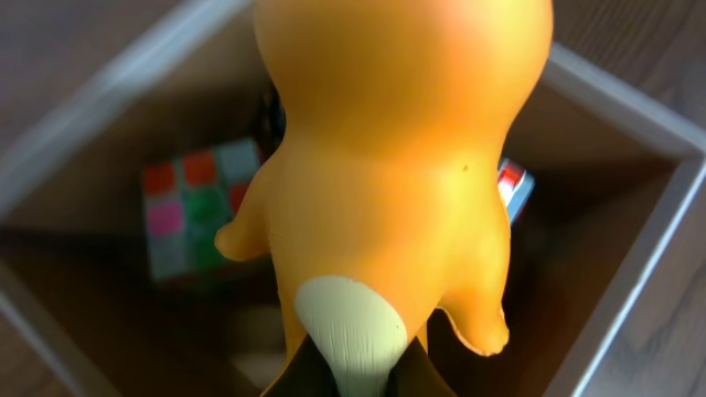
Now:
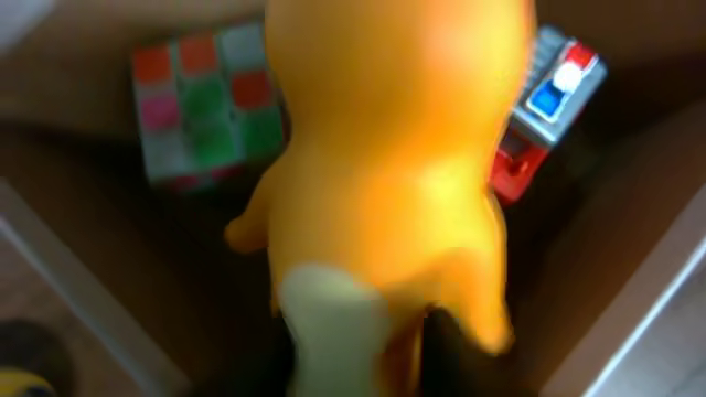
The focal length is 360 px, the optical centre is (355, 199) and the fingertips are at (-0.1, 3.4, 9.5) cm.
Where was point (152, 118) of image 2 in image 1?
[158, 225]
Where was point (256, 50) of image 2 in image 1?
[250, 164]
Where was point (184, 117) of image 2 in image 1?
[187, 224]
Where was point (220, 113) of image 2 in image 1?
[218, 218]
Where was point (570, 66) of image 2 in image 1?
[506, 182]
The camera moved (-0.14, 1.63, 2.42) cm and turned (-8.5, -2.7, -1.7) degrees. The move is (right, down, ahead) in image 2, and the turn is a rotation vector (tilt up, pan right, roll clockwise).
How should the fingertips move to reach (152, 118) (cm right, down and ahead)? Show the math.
Match in image 1: (158, 225)
Lens distortion: small
Without the rotation = (158, 225) rotated by (8.5, 2.7, 1.7) degrees = (179, 166)
Shift in y = 166 - 118 = 48 px
Pixels from centre = 166 - 199 = -33 px
Depth = (focal length * move down - pixels from centre * move ahead) / shift = (360 * 1.63 - (-33) * 2.42) / 48 = (586.8 - (-79.86)) / 48 = 666.66 / 48 = 13.9 cm
Right of the camera = (x - centre x) * depth / focal length = (152 - 355) * 13.9 / 360 = -7.8 cm
Down from the camera = (y - centre y) * depth / focal length = (118 - 199) * 13.9 / 360 = -3.1 cm
From the fingertips = (right, down, depth) - fingertips = (-7.8, -3.1, 13.9) - (-0.1, 3.4, 9.5) = (-7.7, -6.5, 4.4) cm
Between the fingers? no
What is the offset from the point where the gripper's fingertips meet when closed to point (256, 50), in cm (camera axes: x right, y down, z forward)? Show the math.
Match in image 1: (250, 164)
Lens distortion: small
Without the rotation = (250, 164) rotated by (8.5, 2.7, 1.7) degrees = (268, 107)
Shift in y = 107 - 50 = 57 px
Pixels from centre = 107 - 199 = -92 px
Depth = (focal length * move down - pixels from centre * move ahead) / shift = (360 * 1.63 - (-92) * 2.42) / 57 = (586.8 - (-222.64)) / 57 = 809.44 / 57 = 14.2 cm
Right of the camera ~ -4.0 cm
Down from the camera ~ -6.0 cm
From the fingertips = (right, down, depth) - fingertips = (-4.0, -6.0, 14.2) - (-0.1, 3.4, 9.5) = (-3.9, -9.4, 4.7) cm
Between the fingers? no
